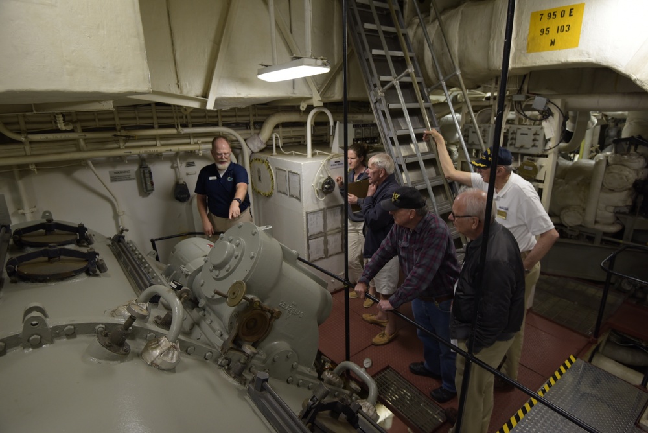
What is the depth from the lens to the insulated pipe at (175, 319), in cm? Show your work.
Edges: (142, 291), (179, 334)
Physical size parallel to the image plane ≈ 24.5 cm
Size in the image = √((179 - 142)² + (334 - 291)²) = 57 px
Focal length ≈ 350 px
Depth = focal length × physical size / size in the image = 350 × 24.5 / 57 = 150.4 cm
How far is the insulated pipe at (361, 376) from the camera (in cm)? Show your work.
Edges: (336, 366), (377, 400)
Physical size parallel to the image plane ≈ 35.9 cm
Size in the image = √((377 - 336)² + (400 - 366)²) = 53 px
Depth = focal length × physical size / size in the image = 350 × 35.9 / 53 = 237.1 cm
